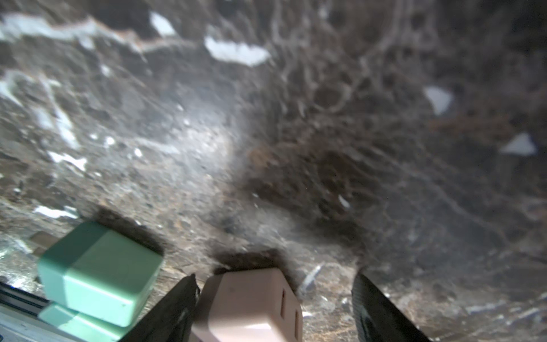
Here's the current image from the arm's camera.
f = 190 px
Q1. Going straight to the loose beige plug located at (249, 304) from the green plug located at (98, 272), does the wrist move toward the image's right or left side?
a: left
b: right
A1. b

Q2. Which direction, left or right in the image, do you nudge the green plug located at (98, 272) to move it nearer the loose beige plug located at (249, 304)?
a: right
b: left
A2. a

